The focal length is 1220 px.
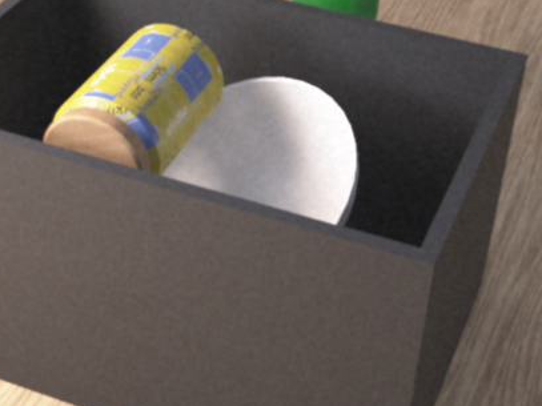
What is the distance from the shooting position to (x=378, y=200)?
99.8 centimetres

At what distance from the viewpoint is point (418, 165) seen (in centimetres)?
96.4

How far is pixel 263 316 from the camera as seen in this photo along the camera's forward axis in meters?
0.765

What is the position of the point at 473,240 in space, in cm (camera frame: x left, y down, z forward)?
(-14.2, 2.6, 86.2)

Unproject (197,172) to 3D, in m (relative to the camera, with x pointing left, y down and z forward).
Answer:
(0.056, -0.023, 0.928)

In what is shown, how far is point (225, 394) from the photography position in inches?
32.25

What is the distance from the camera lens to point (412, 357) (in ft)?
2.420

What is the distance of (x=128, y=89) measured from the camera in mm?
799

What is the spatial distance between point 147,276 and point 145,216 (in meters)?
0.049

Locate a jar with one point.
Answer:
(143, 101)

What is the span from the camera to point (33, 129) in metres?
0.993

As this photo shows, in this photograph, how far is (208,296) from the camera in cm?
77.3

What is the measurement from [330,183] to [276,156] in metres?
0.058
